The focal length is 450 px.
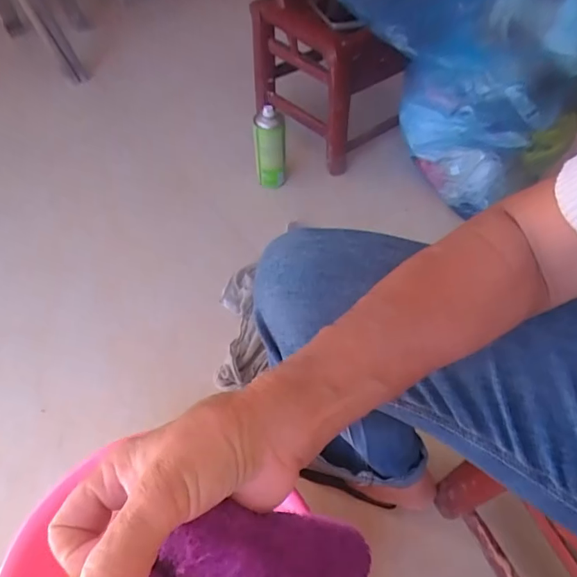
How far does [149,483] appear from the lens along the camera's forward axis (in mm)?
181

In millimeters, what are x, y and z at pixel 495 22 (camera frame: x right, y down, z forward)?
(348, -448, 765)

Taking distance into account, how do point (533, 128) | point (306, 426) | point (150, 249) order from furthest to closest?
point (150, 249), point (533, 128), point (306, 426)

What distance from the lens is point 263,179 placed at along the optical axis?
1020 mm

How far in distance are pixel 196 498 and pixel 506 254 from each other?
23.1cm

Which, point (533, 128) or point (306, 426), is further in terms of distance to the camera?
point (533, 128)

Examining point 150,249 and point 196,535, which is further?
point 150,249

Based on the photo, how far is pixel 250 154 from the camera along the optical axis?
1.259m

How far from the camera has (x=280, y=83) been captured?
1.116m

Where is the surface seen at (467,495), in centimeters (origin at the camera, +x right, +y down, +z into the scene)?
(22.2, 25.6, 56.2)

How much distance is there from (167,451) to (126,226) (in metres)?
0.843

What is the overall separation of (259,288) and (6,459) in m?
0.568

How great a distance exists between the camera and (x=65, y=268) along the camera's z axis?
905 millimetres

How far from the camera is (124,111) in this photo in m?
1.359

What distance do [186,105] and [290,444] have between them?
1227 millimetres

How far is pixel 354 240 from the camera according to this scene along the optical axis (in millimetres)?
361

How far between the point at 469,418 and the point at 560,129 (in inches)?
28.10

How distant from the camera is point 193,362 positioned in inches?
31.90

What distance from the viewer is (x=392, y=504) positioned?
0.628 m

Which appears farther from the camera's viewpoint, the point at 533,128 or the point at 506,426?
the point at 533,128

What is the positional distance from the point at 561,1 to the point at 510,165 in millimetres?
267

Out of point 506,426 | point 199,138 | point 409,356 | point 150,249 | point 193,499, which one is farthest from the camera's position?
point 199,138

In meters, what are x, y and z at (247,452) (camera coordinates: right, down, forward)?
(-0.018, 0.072, 0.199)
